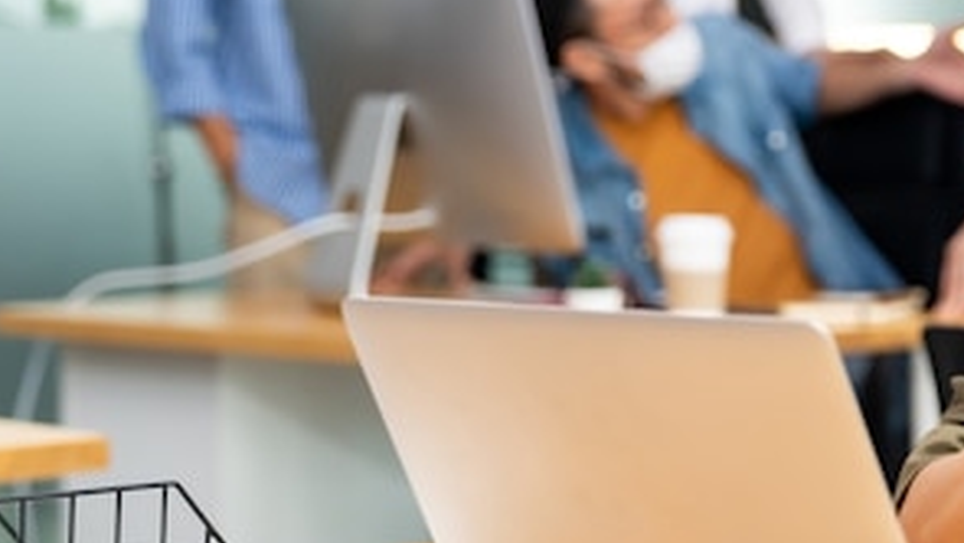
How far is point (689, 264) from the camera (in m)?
3.793
